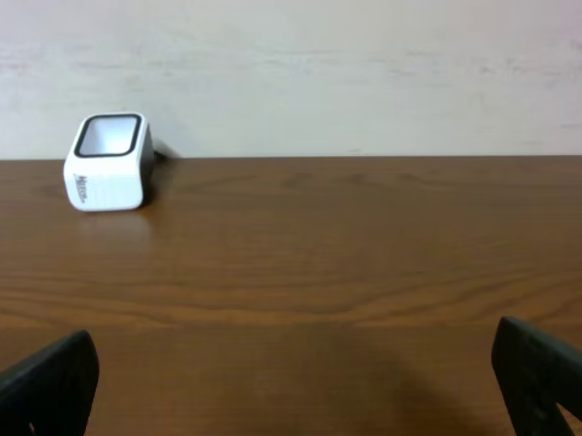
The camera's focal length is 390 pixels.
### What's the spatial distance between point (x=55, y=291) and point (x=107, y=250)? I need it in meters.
0.066 meters.

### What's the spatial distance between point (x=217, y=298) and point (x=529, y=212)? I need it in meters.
0.374 meters.

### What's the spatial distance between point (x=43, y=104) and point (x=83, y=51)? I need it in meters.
0.107 meters.

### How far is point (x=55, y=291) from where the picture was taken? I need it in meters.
0.350 meters.

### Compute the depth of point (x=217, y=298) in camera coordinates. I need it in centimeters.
34.2 centimeters.

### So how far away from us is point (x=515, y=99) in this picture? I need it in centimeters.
57.0 centimeters.

